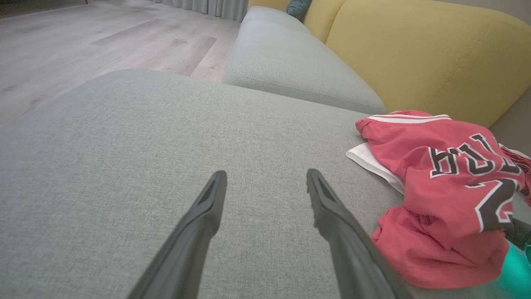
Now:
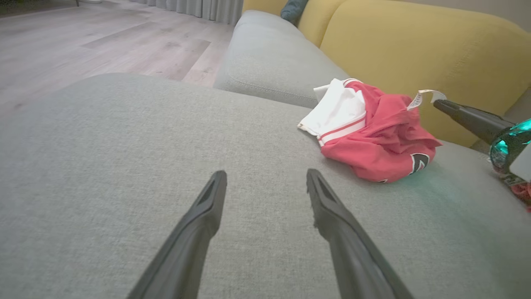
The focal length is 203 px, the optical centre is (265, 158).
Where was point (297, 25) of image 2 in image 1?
[303, 20]
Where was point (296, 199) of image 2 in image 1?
[303, 182]
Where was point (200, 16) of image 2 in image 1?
[206, 13]
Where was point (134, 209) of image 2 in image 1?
[161, 187]
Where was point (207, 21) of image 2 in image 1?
[213, 17]
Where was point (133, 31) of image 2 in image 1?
[141, 28]
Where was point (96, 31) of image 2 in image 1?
[106, 28]
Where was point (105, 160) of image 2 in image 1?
[133, 146]
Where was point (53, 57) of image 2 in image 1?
[65, 54]
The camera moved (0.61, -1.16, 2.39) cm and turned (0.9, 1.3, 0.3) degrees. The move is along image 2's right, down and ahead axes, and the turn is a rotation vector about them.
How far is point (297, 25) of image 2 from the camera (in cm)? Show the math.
In image 1: (303, 20)
Lens distortion: small
Corrected for the turn = (303, 20) rotated by (-0.9, -1.3, -0.3) degrees = (297, 25)
Shift in x = 297 - 297 = 0 px, too small to triangulate
Depth: about 212.9 cm
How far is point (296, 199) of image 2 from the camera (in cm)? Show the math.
In image 1: (303, 182)
Lens distortion: small
Corrected for the turn = (303, 182) rotated by (-0.9, -1.3, -0.3) degrees = (298, 185)
Shift in y = 185 - 199 = -14 px
Pixels from centre = 185 - 158 = 27 px
Depth = (focal length * move down - pixels from centre * move ahead) / shift = (203 * (-1.16) - 27 * 2.39) / (-14) = (-235.48 - 64.53) / (-14) = -300.01 / (-14) = 21.4 cm
